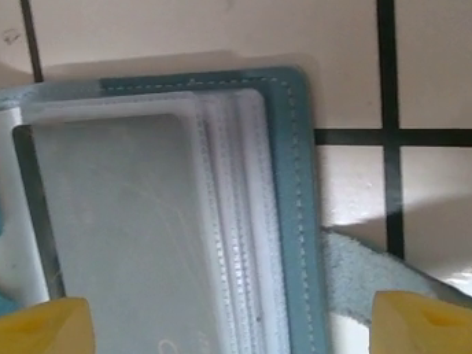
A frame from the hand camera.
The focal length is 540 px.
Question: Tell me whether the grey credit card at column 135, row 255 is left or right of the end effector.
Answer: Left.

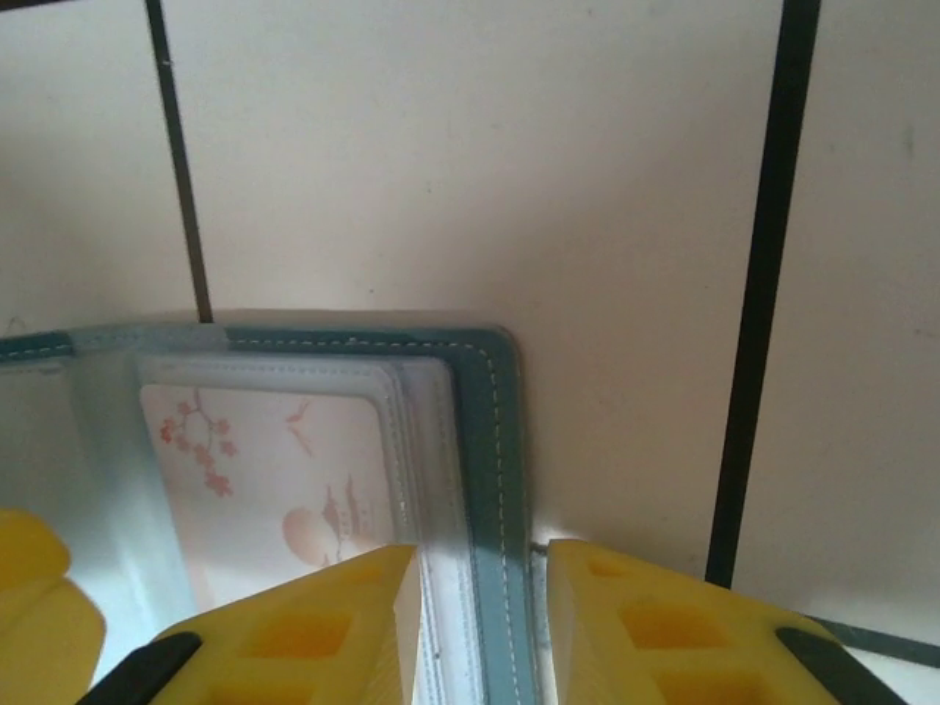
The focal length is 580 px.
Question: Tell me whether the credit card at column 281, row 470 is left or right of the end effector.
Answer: Left.

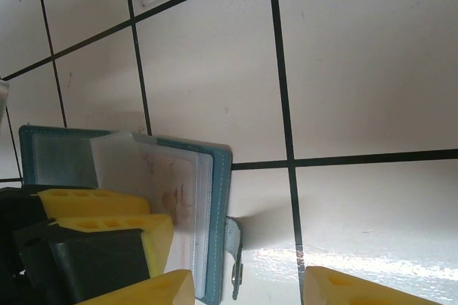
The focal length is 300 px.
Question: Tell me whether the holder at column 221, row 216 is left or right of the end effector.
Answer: Left.

